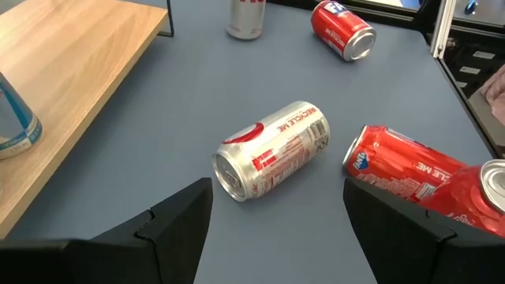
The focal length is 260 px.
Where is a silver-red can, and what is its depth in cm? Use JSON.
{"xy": [271, 150], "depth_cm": 23.3}
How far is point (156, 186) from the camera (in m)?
0.260
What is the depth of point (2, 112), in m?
0.187
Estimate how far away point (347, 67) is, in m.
0.445
